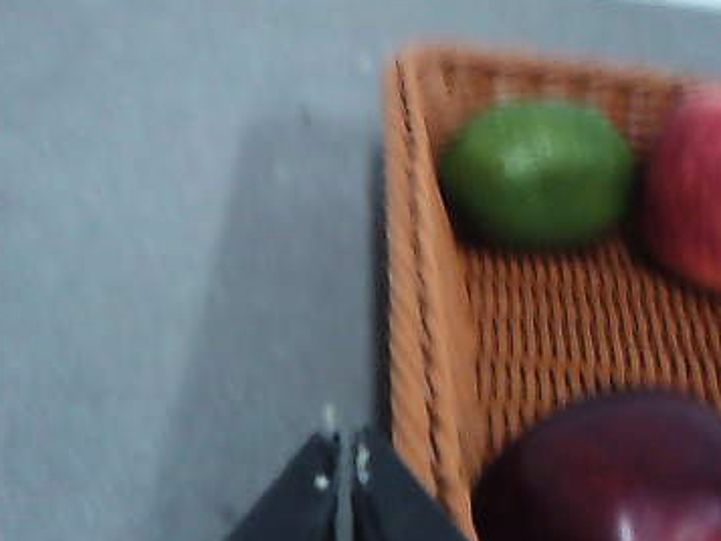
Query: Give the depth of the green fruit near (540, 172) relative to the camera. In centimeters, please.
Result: roughly 33.5 cm
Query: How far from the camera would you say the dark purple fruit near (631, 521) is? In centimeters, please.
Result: roughly 19.2 cm
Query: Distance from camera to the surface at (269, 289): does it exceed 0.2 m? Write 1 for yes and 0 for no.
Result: 1
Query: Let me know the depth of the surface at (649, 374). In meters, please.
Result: roughly 0.318 m
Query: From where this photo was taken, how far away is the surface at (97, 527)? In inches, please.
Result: roughly 9.7 in
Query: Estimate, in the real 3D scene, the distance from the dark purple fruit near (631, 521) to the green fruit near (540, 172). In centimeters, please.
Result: roughly 16.9 cm
